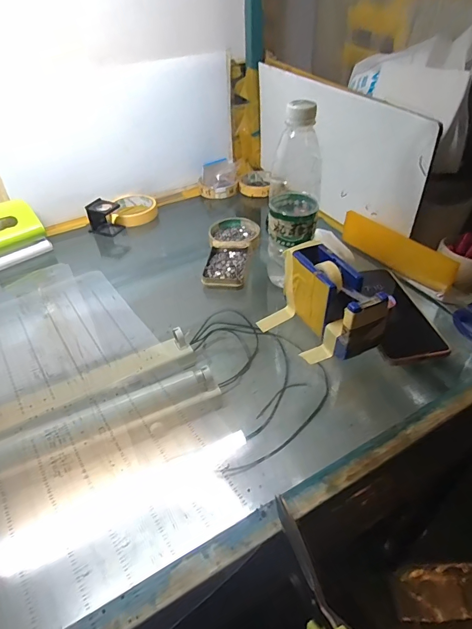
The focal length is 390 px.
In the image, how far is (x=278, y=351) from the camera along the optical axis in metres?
0.674

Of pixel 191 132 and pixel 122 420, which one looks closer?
pixel 122 420

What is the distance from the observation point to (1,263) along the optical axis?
0.625m

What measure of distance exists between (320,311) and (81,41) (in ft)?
2.496

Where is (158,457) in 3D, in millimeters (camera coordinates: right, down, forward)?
(-71, 132, 354)

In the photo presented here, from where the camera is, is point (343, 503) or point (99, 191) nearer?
point (99, 191)

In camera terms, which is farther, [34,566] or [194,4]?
[194,4]

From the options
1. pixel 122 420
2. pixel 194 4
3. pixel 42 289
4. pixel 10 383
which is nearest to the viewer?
pixel 122 420

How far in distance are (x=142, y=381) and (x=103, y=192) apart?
45.4cm

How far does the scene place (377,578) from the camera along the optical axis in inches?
38.13

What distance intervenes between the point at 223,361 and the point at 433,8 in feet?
2.068

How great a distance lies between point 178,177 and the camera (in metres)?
0.862

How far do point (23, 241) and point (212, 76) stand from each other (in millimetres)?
478

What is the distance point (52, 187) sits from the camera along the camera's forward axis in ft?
2.556

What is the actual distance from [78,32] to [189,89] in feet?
0.807

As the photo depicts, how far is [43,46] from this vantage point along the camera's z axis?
2.464 ft

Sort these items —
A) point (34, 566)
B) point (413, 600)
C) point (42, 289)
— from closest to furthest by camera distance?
point (34, 566), point (42, 289), point (413, 600)

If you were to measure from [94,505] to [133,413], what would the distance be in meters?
0.093

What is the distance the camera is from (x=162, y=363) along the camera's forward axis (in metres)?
0.449

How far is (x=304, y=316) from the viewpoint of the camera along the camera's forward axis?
0.477 m

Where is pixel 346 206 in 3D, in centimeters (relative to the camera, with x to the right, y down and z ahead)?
(18.7, -18.2, 65.2)

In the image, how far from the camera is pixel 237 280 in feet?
1.761

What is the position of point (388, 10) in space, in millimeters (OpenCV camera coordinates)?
(258, -513, 651)
